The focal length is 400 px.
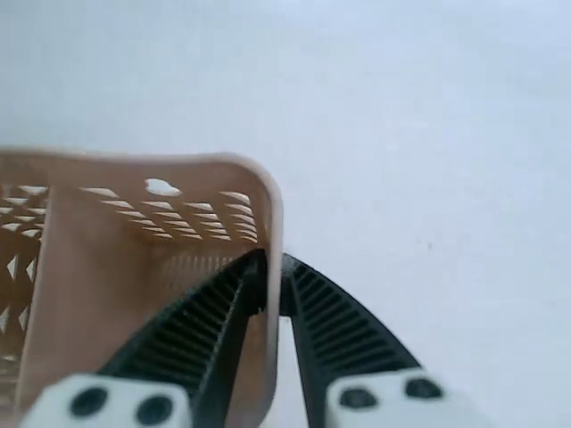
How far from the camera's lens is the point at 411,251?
0.914ft

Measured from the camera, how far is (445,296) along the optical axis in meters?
0.28

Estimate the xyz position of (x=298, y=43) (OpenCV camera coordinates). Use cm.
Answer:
(1.3, -12.1, 29.8)

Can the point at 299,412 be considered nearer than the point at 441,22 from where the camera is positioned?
Yes

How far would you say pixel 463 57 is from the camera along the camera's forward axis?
1.010ft

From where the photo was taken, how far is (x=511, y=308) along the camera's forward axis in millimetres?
277

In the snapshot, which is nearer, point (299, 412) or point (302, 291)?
point (302, 291)

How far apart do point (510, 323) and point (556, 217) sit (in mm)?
84

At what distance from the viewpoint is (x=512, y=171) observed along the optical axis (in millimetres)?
294

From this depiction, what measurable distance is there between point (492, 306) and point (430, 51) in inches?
7.48

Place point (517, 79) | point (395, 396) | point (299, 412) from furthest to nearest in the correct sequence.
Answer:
1. point (517, 79)
2. point (299, 412)
3. point (395, 396)

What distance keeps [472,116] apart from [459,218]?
0.08 m

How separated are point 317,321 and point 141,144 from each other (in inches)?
8.54

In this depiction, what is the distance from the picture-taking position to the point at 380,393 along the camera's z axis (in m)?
0.07

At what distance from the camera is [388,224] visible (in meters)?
0.28

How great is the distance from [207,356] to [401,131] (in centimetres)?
24.4

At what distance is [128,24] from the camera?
0.29 metres

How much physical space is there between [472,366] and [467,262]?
68 millimetres

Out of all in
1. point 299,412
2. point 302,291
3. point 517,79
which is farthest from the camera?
point 517,79

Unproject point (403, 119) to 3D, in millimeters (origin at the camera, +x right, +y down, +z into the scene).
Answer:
(89, -65, 294)

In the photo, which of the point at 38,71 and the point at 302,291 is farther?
the point at 38,71

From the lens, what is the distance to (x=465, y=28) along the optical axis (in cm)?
31.3

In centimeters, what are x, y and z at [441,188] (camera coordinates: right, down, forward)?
(11.4, -1.4, 28.7)
